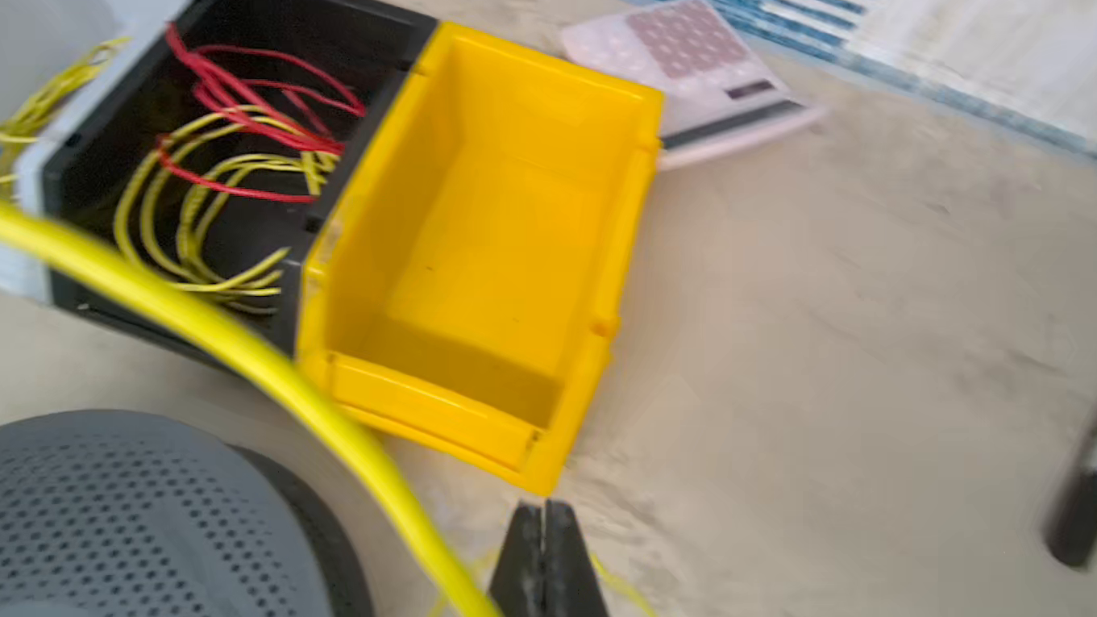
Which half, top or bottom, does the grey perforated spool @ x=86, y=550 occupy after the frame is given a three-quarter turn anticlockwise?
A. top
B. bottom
A. top
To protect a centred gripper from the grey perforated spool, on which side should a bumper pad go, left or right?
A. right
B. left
B. left
